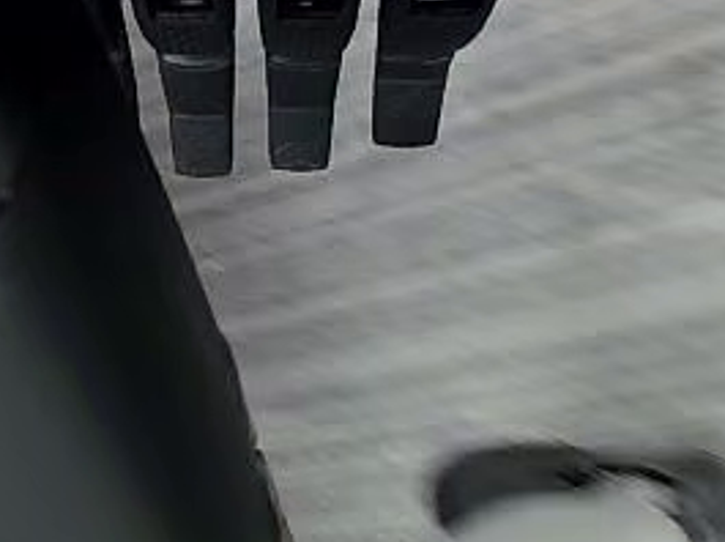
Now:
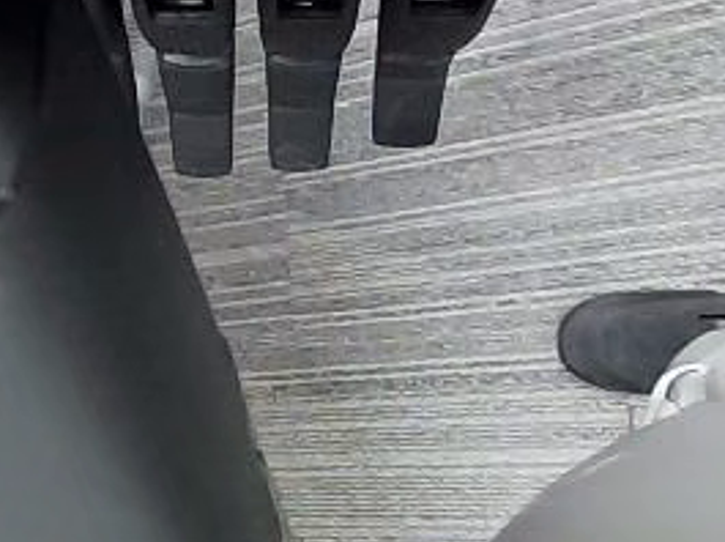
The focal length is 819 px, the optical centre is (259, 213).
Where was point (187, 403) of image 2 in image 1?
on the gripper
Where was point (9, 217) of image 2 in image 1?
on the gripper
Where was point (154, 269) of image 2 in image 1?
on the gripper
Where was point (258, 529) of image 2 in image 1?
on the gripper
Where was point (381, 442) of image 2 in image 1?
out of view
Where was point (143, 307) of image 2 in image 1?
on the gripper
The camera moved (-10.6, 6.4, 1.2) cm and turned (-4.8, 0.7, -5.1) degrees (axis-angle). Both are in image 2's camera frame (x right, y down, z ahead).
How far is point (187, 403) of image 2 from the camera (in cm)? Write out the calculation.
Same point in image 1: it moves with the camera, so can't triangulate
Depth by eye ≈ 7.5 cm
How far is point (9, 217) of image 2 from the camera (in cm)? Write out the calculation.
Same point in image 1: it moves with the camera, so can't triangulate
Depth by eye ≈ 5.8 cm
